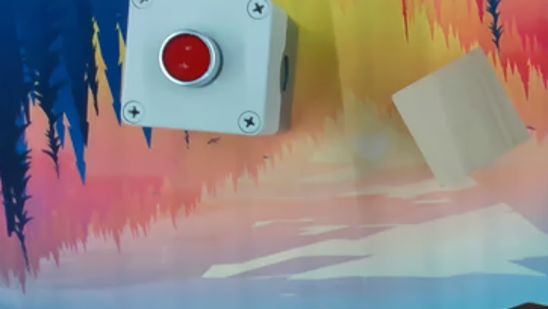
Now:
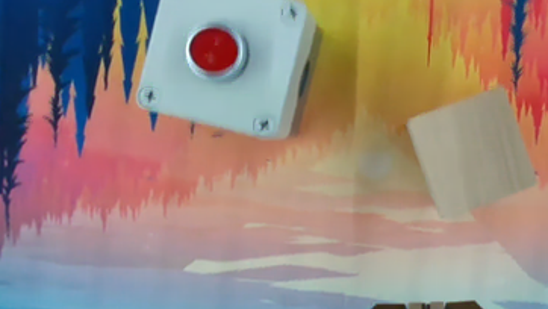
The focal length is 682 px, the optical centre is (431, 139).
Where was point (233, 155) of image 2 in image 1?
[231, 158]
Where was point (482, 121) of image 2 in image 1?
[465, 85]
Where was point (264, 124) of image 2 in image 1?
[249, 121]
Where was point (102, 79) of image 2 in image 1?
[92, 105]
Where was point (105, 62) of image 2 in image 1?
[92, 89]
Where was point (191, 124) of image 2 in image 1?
[185, 134]
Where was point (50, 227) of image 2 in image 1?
[67, 256]
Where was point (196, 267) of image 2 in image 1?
[213, 272]
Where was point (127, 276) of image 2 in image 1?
[149, 292]
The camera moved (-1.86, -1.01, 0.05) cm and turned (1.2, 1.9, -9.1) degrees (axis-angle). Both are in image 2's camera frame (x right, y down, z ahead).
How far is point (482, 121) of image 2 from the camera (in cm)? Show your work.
In image 1: (465, 85)
Lens distortion: small
Without the rotation = (465, 85) rotated by (-1.2, -1.9, 9.1) degrees = (449, 104)
Parallax in x = 449 - 482 = -33 px
Pixels from centre = 449 - 431 = 18 px
Depth = (focal length × move right - pixels from centre × move ahead) / parallax = (682 × (-1.86) - 18 × 0.05) / (-33) = (-1268.52 - 0.9) / (-33) = -1269.42 / (-33) = 38.5 cm
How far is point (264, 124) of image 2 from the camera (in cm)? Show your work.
In image 1: (249, 121)
Lens distortion: small
Without the rotation = (249, 121) rotated by (-1.2, -1.9, 9.1) degrees = (229, 105)
Parallax in x = 229 - 264 = -35 px
Pixels from centre = 229 - 431 = -202 px
Depth = (focal length × move right - pixels from centre × move ahead) / parallax = (682 × (-1.86) - (-202) × 0.05) / (-35) = (-1268.52 - (-10.1)) / (-35) = -1258.42 / (-35) = 36.0 cm
